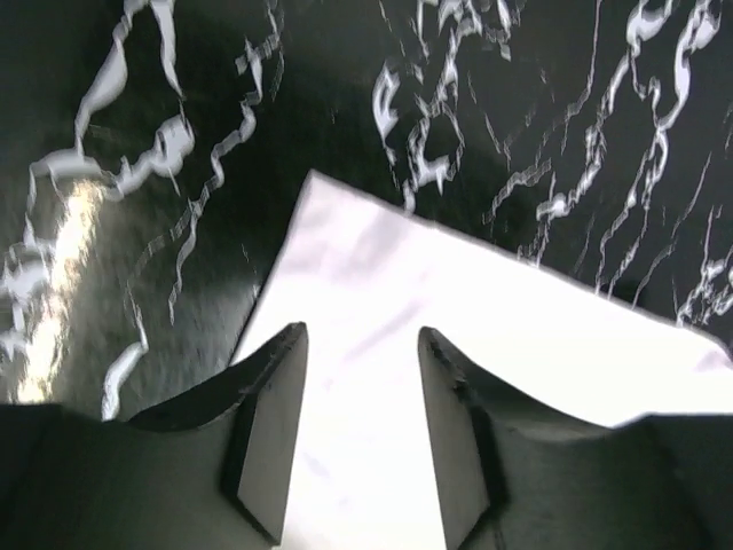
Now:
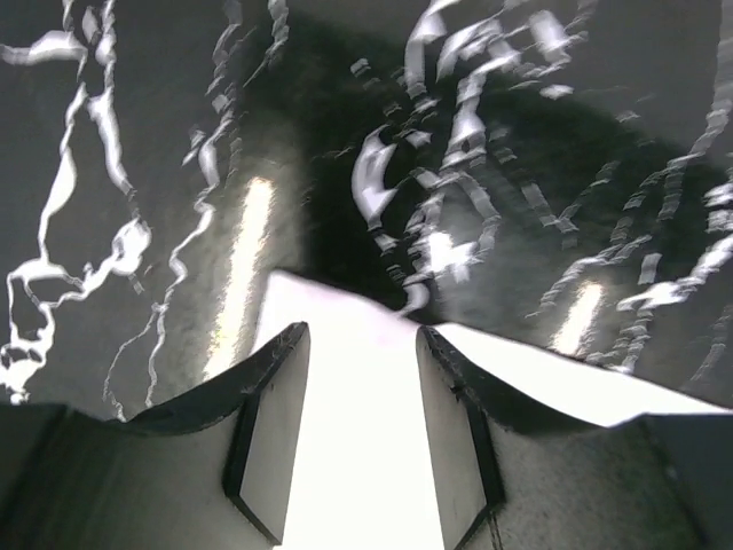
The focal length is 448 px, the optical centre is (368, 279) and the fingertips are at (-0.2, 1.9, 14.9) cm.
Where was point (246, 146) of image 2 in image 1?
[289, 67]
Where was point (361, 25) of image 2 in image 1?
out of view
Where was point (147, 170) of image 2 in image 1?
[198, 74]
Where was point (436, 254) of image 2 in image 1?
[427, 169]
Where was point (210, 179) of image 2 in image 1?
[257, 90]
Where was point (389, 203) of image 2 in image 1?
[395, 125]
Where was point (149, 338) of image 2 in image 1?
[179, 238]
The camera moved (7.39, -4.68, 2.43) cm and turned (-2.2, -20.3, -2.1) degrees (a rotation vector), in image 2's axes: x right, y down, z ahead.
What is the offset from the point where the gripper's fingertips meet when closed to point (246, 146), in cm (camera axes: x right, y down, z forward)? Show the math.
In image 1: (289, 67)
Lens distortion: small
With the camera's turn undone = (289, 67) rotated by (2.2, 20.3, 2.1) degrees = (458, 45)
Disparity in x = 458 - 246 = 212 px
Pixels from centre = 458 - 368 = 90 px
Depth = (focal length × move right - pixels from centre × move ahead) / disparity = (448 × 7.39 - 90 × 2.43) / 212 = (3310.72 - 218.7) / 212 = 3092.02 / 212 = 14.6 cm
Right of the camera = (x - centre x) × depth / focal length = (246 - 368) × 14.6 / 448 = -4.0 cm
Down from the camera = (y - centre y) × depth / focal length = (146 - 279) × 14.6 / 448 = -4.3 cm
Offset = (right, down, depth) - fingertips = (-4.0, -4.3, 14.6) - (-0.2, 1.9, 14.9) = (-3.8, -6.2, -0.3) cm
Between the fingers? no
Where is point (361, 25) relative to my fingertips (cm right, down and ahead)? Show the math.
In image 1: out of view, so can't triangulate
Depth ≈ 13.4 cm
Right of the camera = (x - centre x) × depth / focal length = (361 - 368) × 13.4 / 448 = -0.2 cm
Down from the camera = (y - centre y) × depth / focal length = (25 - 279) × 13.4 / 448 = -7.6 cm
Offset = (right, down, depth) - fingertips = (-0.2, -7.6, 13.4) - (-0.2, 1.9, 14.9) = (0.0, -9.5, -1.5) cm
Between the fingers? no
